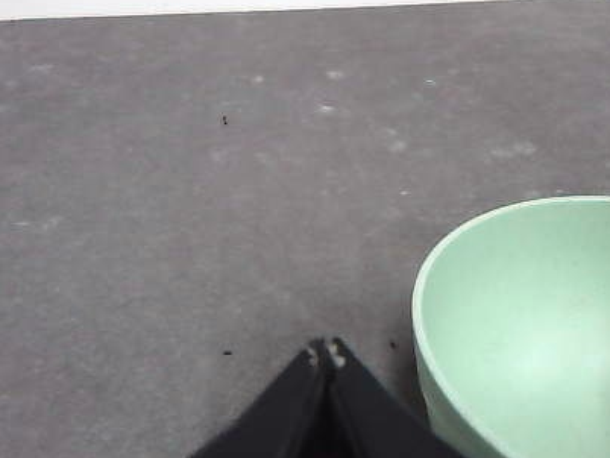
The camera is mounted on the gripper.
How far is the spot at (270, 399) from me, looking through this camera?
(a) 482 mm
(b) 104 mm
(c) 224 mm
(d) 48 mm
b
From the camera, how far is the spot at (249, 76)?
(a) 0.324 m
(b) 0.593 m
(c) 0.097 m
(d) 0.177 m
b
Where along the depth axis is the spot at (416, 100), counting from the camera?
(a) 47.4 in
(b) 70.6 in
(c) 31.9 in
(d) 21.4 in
d
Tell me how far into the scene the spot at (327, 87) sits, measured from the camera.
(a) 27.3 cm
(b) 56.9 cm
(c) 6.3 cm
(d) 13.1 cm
b
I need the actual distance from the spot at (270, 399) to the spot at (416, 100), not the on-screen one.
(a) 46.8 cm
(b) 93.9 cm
a
